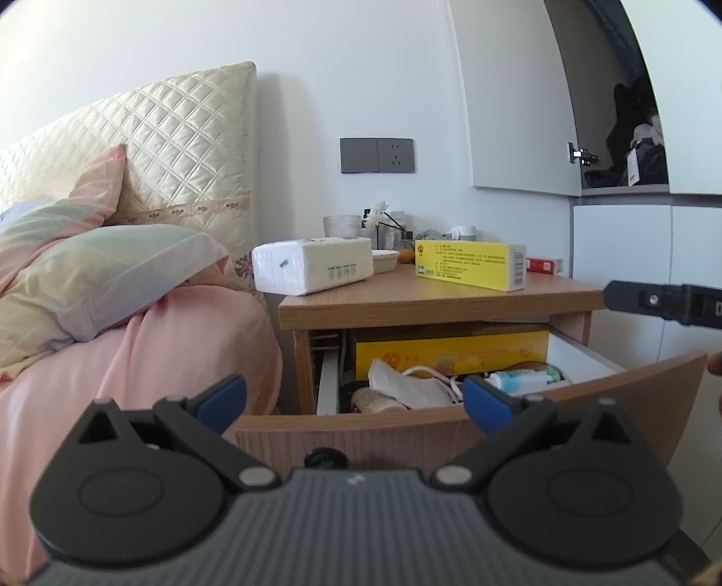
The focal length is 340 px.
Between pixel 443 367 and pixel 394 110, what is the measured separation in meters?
0.63

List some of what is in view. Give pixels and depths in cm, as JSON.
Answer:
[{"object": "long yellow box", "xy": [451, 349], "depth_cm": 39.3}, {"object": "yellow carton", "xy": [472, 265], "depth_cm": 38.7}, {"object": "wooden nightstand", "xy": [433, 306], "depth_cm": 32.9}, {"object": "white tissue pack", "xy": [314, 266], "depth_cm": 36.5}, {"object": "quilted headboard", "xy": [181, 148], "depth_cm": 55.7}, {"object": "white mask", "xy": [406, 387], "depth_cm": 35.0}]

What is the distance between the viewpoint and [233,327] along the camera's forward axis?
43.6 cm

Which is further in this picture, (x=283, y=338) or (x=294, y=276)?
(x=283, y=338)

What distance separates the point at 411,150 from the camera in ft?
2.42

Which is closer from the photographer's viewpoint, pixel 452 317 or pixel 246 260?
pixel 452 317

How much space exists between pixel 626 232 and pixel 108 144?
3.986 feet

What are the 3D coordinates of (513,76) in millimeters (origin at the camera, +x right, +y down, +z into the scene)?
(414, -604, 679)

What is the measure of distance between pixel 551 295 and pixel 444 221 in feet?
1.59

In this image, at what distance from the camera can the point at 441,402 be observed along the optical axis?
35.9 centimetres

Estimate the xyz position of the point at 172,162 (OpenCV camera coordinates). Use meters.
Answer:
(-0.381, -0.282, 0.558)

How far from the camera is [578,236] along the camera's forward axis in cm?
78.2

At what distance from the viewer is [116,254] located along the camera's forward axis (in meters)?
0.31

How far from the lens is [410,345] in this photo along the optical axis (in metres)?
0.38

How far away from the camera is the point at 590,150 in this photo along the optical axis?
73.2 cm

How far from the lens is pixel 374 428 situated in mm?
166

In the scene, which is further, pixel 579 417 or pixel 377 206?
pixel 377 206

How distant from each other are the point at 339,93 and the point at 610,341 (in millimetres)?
918
